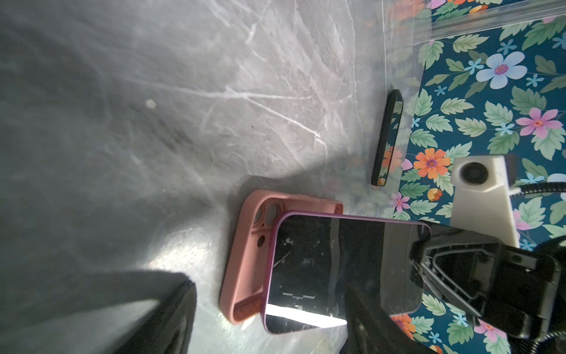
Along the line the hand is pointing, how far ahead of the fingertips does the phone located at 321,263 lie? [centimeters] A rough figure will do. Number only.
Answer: 3
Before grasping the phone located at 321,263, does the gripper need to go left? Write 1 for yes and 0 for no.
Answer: 0
